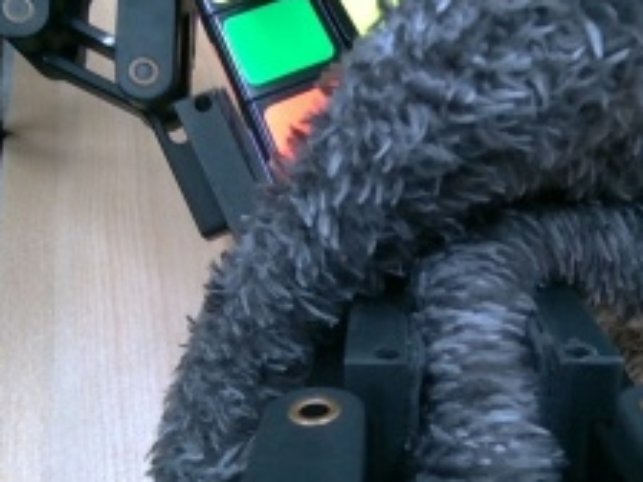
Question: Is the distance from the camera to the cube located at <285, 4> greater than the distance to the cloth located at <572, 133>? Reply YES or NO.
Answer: YES

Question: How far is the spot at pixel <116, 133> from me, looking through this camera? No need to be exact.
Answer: 30 cm

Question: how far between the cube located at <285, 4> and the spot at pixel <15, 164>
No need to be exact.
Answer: 21 cm

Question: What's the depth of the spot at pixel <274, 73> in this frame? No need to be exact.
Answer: 10 cm

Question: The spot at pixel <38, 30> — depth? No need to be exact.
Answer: 11 cm

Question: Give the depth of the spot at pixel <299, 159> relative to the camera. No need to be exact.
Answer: 8 cm

